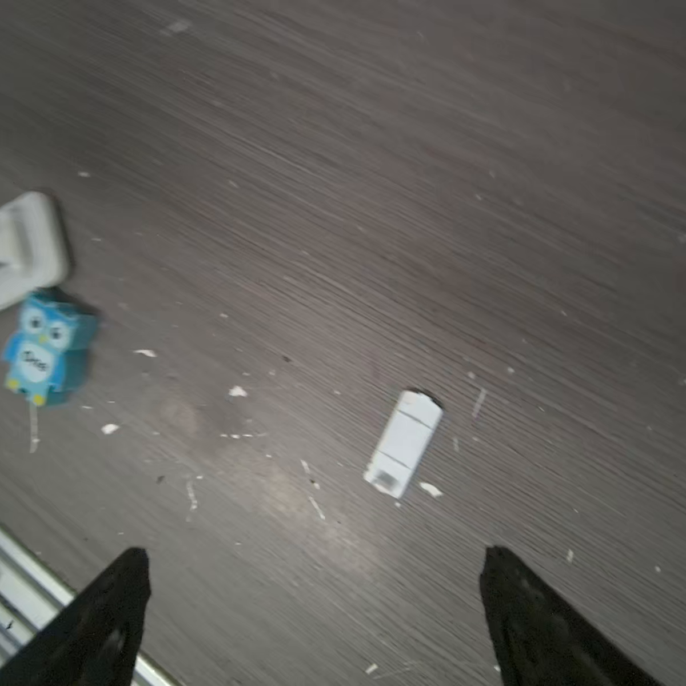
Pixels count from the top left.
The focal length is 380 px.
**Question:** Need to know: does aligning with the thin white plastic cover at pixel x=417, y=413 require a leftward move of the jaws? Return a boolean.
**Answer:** false

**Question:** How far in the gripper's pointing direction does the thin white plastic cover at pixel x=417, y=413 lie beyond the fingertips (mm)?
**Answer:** approximately 129 millimeters

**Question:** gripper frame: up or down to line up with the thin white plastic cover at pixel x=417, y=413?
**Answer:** down

